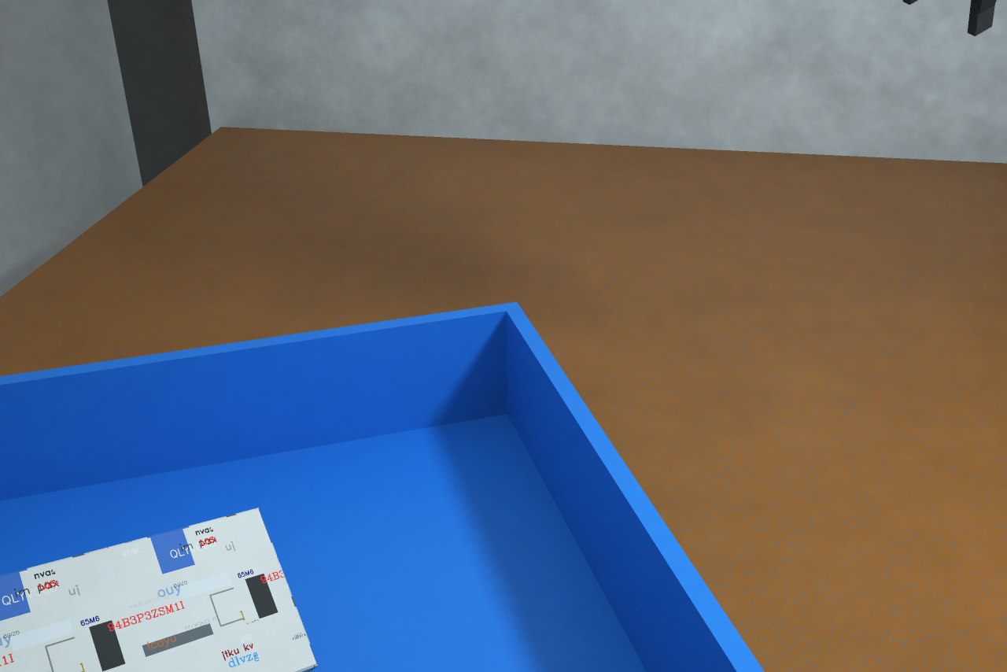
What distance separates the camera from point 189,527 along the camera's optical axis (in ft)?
1.247

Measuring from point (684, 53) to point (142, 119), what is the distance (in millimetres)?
2066

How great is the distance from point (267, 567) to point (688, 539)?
0.240m

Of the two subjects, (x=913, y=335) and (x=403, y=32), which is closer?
(x=913, y=335)

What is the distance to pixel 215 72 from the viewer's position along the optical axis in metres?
1.119

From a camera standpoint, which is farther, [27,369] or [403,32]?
[403,32]

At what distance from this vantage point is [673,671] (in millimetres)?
423

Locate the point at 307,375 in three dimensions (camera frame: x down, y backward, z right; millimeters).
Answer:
(23, -584, -111)

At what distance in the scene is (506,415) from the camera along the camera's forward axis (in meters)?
0.636

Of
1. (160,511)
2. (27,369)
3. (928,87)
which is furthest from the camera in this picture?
(928,87)

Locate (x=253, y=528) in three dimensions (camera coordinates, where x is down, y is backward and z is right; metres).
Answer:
(0.073, -0.393, -0.095)

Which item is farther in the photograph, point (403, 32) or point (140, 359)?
point (403, 32)

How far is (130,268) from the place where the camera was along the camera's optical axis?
83.0 centimetres

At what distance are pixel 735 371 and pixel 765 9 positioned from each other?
1.544 feet

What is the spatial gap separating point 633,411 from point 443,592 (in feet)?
0.642

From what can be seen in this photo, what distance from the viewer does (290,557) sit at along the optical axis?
1.718 feet

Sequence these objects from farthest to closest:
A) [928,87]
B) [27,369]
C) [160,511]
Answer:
[928,87], [27,369], [160,511]

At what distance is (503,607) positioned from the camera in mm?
491

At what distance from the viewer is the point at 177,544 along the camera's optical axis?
0.374 meters

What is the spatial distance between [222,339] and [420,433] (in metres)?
0.192

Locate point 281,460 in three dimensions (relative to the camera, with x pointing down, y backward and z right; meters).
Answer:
(0.072, -0.596, -0.129)

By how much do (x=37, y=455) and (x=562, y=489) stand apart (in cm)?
28.6

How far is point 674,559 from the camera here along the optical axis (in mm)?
414
